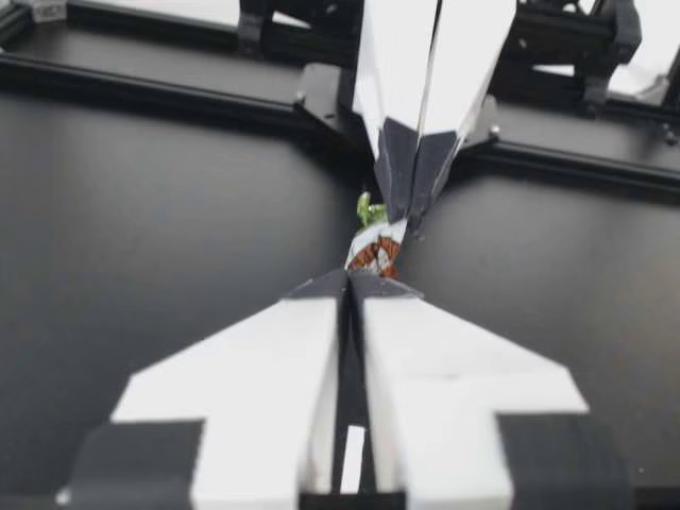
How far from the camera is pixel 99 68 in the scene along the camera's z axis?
2.277 feet

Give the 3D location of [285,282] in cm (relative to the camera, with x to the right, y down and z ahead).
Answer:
(-5.3, 2.2, 47.7)

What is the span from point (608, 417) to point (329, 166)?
31.2 centimetres

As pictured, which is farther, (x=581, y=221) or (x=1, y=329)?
(x=581, y=221)

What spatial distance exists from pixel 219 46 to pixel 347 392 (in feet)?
1.67

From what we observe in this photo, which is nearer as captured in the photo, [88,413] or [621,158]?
[88,413]

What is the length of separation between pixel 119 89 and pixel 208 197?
18.6cm

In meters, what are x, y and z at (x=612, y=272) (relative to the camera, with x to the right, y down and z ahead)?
(0.198, 0.017, 0.534)

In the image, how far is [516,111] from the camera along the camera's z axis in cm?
73.6

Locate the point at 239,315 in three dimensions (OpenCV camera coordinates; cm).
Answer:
(-8.0, 4.2, 44.6)

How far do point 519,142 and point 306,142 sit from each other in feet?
0.66

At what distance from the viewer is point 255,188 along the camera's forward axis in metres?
0.56

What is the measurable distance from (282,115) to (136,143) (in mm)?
137

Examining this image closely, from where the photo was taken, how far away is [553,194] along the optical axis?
611mm

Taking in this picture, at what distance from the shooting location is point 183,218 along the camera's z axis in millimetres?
519

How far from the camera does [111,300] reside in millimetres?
443

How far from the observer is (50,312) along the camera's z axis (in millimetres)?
428

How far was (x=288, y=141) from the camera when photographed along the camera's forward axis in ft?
2.05

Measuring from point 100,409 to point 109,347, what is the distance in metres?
0.05

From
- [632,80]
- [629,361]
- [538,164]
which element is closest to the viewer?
[629,361]

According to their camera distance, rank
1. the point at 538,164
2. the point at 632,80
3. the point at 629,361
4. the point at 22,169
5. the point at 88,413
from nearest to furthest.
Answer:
1. the point at 88,413
2. the point at 629,361
3. the point at 22,169
4. the point at 538,164
5. the point at 632,80

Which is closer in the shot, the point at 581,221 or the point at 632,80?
the point at 581,221

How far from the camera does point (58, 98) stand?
637 mm
